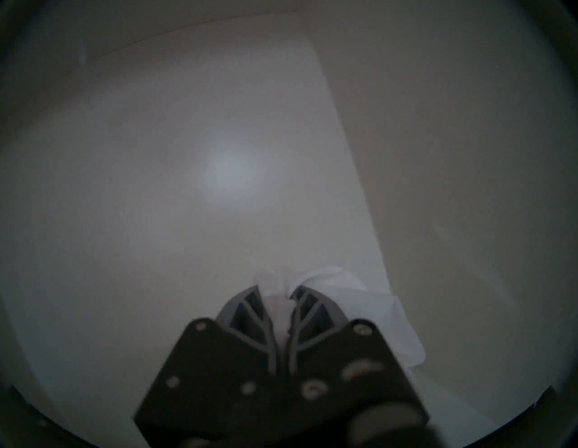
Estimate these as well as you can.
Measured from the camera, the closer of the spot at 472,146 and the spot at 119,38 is the spot at 472,146.
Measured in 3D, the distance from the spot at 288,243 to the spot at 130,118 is 41.7 cm.
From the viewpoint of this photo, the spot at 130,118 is 40.3 cm away.
